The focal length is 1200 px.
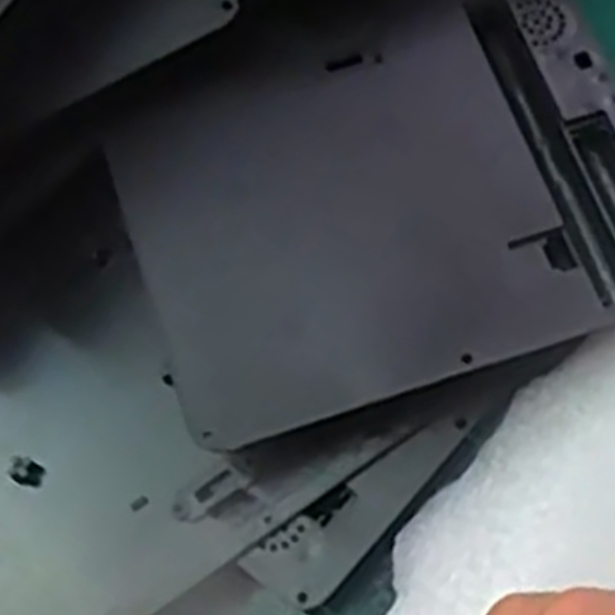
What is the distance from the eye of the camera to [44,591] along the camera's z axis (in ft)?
0.973

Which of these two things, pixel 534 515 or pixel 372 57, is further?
pixel 372 57

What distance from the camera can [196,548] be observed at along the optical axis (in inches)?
11.66

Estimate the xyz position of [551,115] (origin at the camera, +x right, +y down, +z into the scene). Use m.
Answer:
(0.065, -0.051, 0.313)

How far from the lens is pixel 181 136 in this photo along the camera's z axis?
1.021 feet

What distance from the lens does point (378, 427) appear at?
0.985ft

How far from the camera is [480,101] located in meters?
0.317

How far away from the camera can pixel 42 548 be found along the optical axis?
30.2 centimetres

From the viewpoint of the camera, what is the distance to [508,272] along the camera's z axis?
29.5 cm

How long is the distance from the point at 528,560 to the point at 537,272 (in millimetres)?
72

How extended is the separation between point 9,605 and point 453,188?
0.149 meters

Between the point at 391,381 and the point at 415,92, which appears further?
the point at 415,92

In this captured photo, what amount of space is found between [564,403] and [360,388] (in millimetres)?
57

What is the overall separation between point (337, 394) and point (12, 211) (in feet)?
0.328

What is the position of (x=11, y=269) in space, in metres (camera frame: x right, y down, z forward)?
(-0.077, -0.010, 0.322)

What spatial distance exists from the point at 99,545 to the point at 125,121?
0.351ft

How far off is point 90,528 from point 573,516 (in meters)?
0.120

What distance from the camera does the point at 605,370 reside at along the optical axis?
0.997ft

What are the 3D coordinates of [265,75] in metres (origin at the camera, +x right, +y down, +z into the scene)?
(-0.011, -0.061, 0.318)

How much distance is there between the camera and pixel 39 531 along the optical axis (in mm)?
305
